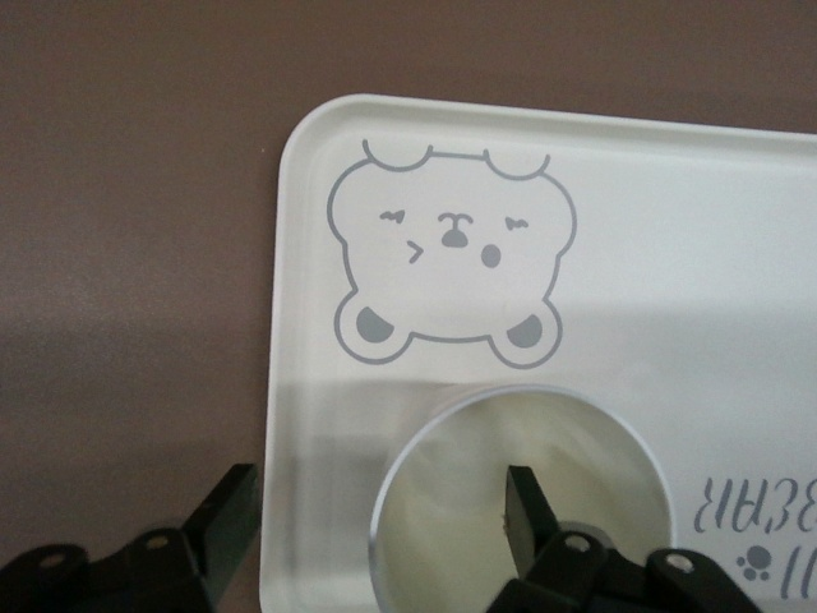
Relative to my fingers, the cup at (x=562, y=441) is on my right.
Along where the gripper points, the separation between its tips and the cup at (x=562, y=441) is 0.034 meters.
